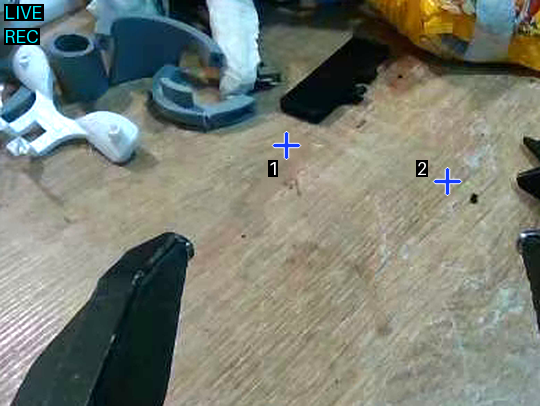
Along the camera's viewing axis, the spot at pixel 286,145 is 27.8 centimeters out.
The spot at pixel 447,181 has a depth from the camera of 25.3 centimeters.
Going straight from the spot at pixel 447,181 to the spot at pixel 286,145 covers 7.9 centimeters.
